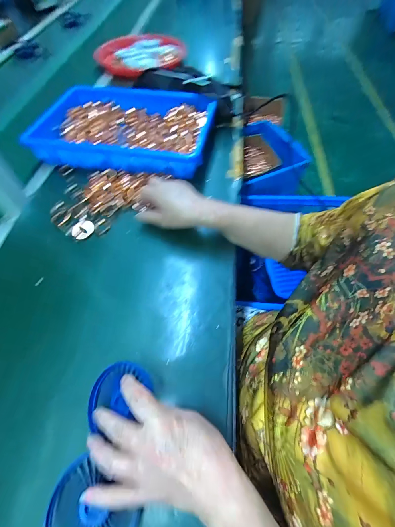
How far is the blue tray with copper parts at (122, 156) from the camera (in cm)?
53.4
